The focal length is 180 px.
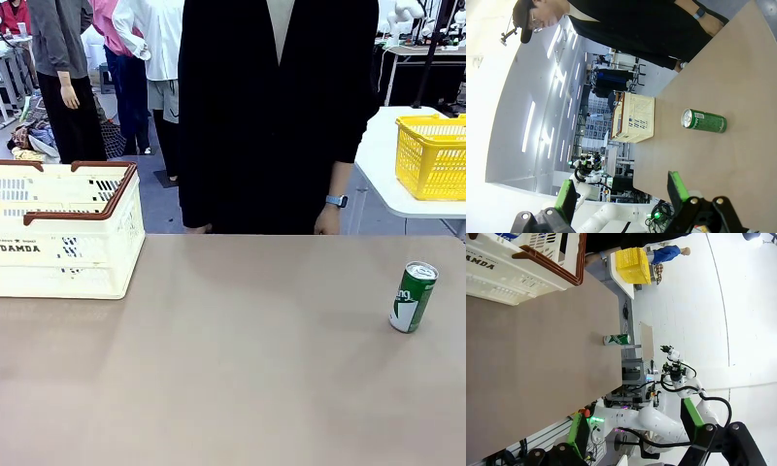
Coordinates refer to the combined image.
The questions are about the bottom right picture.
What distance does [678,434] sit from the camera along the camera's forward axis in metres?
0.82

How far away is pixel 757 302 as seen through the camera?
3399mm

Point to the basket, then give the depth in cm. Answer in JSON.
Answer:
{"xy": [510, 274], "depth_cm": 22.3}

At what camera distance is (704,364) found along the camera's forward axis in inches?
161.30

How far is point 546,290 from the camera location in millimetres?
315

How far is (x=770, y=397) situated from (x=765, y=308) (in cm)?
228.4

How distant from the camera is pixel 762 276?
3.29 meters

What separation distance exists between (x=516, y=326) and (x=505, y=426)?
0.25m

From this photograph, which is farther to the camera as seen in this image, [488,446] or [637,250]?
[637,250]

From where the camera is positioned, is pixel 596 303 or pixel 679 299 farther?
pixel 679 299

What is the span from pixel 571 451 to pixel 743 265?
17.473 feet

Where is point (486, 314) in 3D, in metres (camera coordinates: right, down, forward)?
(-0.299, -0.084, 0.299)

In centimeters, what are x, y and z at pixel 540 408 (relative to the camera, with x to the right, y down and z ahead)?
(-23.4, 16.3, 45.1)

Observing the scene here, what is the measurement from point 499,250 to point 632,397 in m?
2.81

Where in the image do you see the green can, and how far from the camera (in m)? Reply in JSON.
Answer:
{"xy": [617, 339], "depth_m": 0.866}

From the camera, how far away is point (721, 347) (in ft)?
12.74

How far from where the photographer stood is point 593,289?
811 millimetres

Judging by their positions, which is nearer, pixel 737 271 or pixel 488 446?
pixel 488 446

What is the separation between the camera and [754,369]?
11.456 feet
